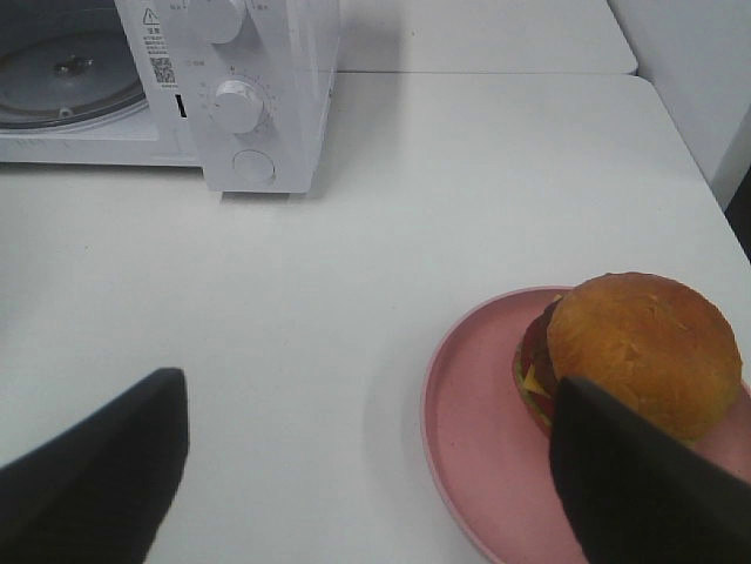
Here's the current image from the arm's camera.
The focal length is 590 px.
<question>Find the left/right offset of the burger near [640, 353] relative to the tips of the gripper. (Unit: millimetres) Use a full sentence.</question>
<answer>Laterally, the burger near [640, 353] lies away from the gripper tips by 135 millimetres right.</answer>
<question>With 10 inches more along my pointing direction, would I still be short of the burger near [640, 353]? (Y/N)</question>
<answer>N.</answer>
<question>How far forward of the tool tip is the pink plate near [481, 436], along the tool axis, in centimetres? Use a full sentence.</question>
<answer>Ignoring sideways offset, the pink plate near [481, 436] is ahead of the fingertips along the tool axis by 19.5 centimetres.</answer>
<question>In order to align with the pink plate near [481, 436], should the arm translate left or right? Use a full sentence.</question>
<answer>To bring the tool in line with the pink plate near [481, 436], nudge it right.</answer>
